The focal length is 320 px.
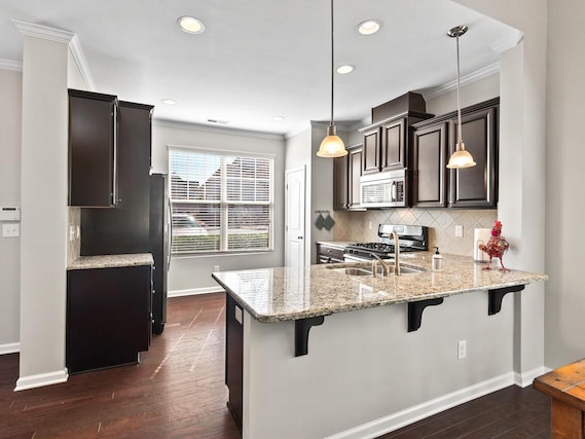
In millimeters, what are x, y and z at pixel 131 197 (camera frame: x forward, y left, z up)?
(3212, 1665, 222)

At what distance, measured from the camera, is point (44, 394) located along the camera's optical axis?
7.42 feet

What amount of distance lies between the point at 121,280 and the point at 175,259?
2.35m

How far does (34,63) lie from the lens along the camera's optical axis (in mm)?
2348

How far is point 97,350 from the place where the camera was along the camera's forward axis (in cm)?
261

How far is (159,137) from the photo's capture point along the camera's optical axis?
16.0 ft

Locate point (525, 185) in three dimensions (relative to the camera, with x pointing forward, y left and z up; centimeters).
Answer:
(253, -180, 26)

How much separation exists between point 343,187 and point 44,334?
3.98 meters

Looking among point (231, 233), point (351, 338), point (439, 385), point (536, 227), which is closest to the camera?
point (351, 338)

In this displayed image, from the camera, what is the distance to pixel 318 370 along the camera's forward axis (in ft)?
5.69

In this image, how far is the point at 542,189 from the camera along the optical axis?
2632 millimetres

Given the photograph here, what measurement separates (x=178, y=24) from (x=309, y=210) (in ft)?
10.4

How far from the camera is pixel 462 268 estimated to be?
8.41ft

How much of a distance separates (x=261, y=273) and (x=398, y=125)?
259 cm

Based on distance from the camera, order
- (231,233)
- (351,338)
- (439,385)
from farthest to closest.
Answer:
1. (231,233)
2. (439,385)
3. (351,338)

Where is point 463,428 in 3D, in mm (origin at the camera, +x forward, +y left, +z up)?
(2015, -1055, -1294)

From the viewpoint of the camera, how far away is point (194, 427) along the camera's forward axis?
196cm

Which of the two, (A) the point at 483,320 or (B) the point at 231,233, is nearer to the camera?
(A) the point at 483,320

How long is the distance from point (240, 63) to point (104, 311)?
254 cm

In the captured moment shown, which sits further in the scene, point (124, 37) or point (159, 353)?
point (159, 353)

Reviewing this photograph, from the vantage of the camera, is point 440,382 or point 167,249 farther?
point 167,249

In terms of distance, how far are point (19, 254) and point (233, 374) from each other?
254 centimetres

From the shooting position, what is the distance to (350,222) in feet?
17.4
